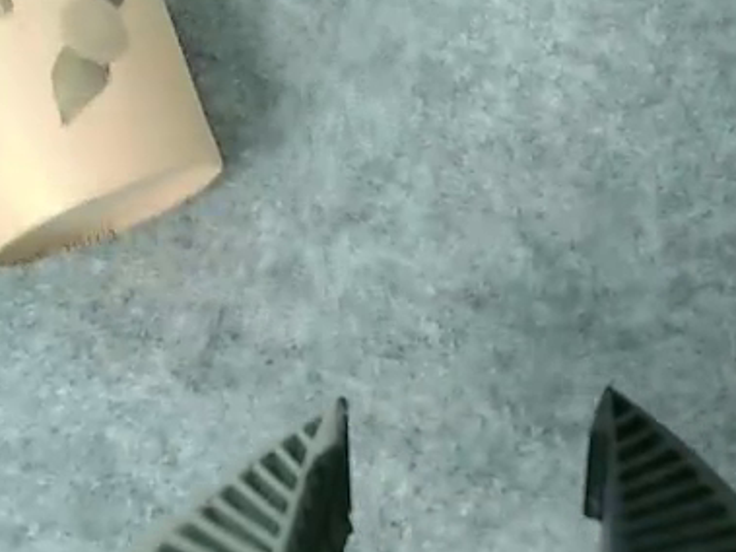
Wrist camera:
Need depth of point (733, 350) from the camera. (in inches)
around 8.6 in
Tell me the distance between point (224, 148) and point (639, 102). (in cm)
around 10.5 cm
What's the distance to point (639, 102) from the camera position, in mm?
around 220 mm
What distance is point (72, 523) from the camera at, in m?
around 0.221 m
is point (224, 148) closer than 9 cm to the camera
no
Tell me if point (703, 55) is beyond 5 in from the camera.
yes
